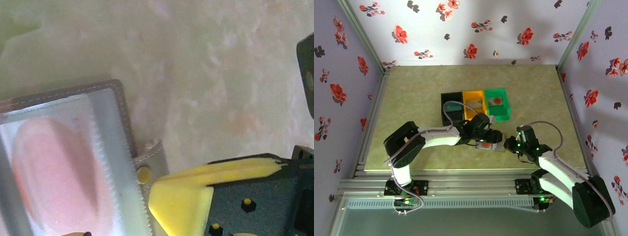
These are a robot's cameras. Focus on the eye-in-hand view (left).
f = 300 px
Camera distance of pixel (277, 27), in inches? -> 12.4 inches
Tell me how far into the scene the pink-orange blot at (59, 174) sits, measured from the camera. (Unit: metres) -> 0.134 metres
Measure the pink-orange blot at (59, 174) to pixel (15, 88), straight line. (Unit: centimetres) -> 4.4 centimetres
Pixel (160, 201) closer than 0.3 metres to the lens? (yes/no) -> Yes
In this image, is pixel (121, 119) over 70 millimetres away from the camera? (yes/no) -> Yes
